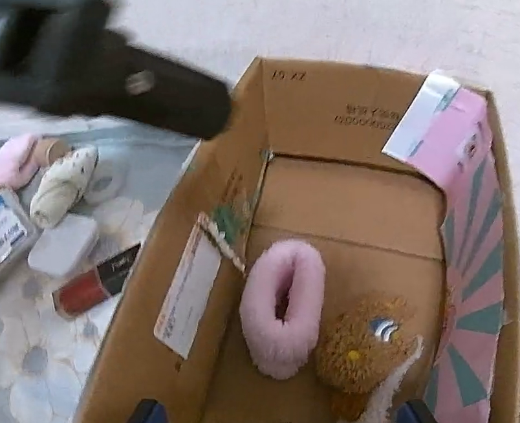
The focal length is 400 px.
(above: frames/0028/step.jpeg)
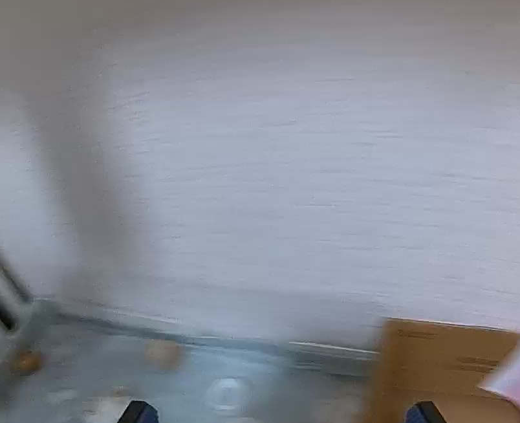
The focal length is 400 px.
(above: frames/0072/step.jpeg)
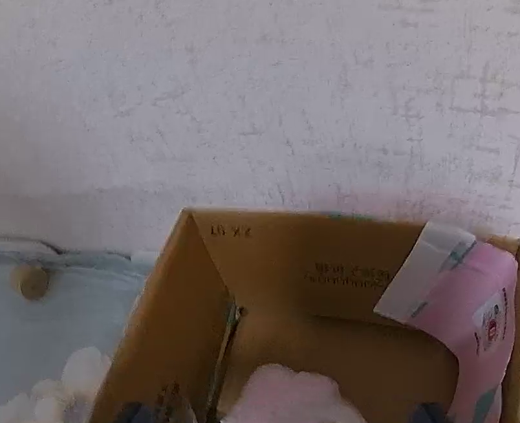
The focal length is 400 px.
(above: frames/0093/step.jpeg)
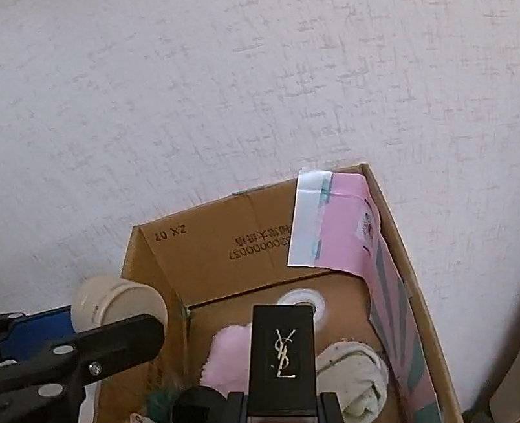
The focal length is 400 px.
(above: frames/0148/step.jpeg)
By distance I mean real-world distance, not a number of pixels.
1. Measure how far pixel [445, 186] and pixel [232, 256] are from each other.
16.9 cm
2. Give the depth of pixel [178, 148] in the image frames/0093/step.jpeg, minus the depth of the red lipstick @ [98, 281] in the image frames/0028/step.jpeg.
-6.8 cm
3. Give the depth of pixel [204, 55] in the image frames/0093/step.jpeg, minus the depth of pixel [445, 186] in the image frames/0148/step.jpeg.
-13.0 cm
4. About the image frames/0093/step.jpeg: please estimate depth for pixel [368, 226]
18.3 cm
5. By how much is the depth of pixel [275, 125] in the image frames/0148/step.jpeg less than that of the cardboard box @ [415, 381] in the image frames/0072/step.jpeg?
5.9 cm
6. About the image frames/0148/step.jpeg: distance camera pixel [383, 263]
21.9 cm
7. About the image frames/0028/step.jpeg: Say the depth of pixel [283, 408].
20.6 cm
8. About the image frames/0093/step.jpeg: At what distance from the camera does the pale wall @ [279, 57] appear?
13.8 cm
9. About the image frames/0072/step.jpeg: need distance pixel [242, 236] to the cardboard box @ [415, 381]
19.6 cm
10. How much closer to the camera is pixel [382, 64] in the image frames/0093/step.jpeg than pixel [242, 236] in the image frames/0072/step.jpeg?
17.4 cm
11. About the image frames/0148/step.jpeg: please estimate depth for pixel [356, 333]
25.3 cm
